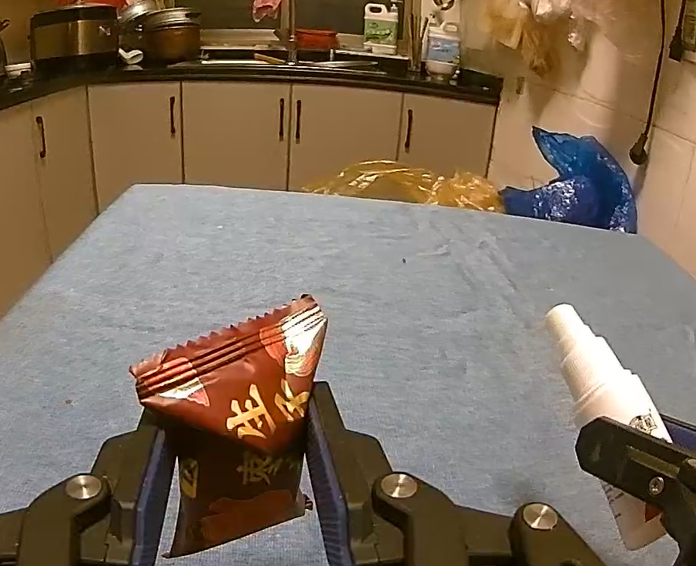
Prompt: distance from camera to the spot at pixel <280, 370>? No need to be exact.
Response: 11cm.

Prompt: Checking: how far is the spot at pixel <524, 202> from my camera right now? No need to be exact.
Response: 83cm.

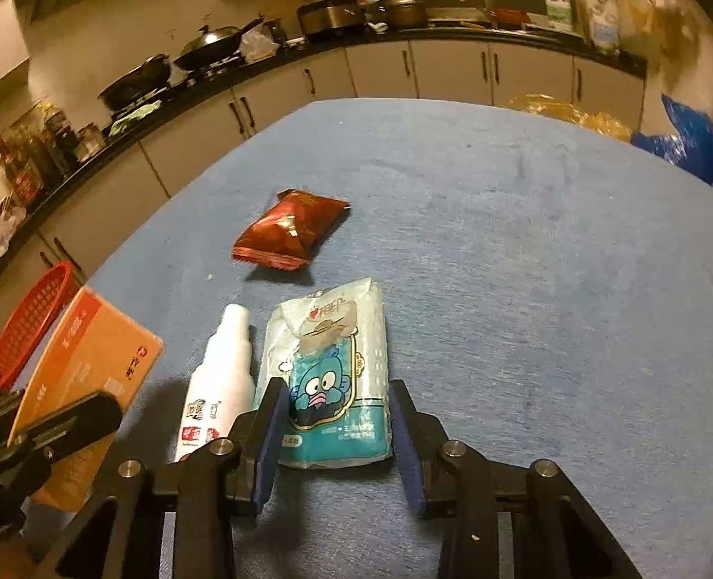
Prompt: distance from camera to the spot at pixel <157, 410>? No need to be exact.
Response: 13cm.

Prompt: Checking: how far is the spot at pixel <446, 234> from my camera right now? No need to be exact.
Response: 19cm.

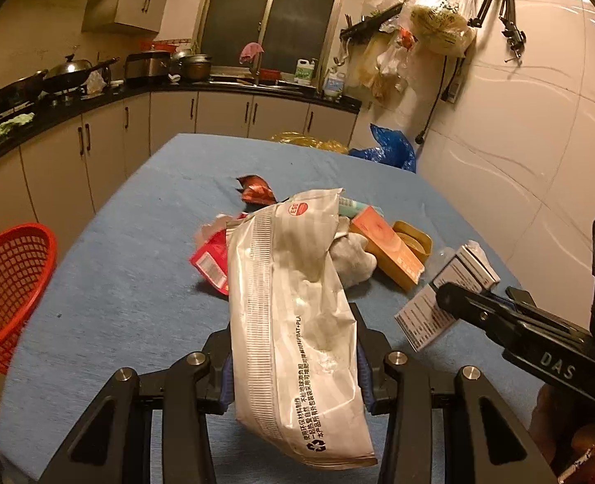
Prompt: distance from camera to the spot at pixel <273, 265>? No need to be exact.
Response: 10cm.

Prompt: Checking: how far is the spot at pixel <122, 92> from my camera right now? No need to be exact.
Response: 96cm.

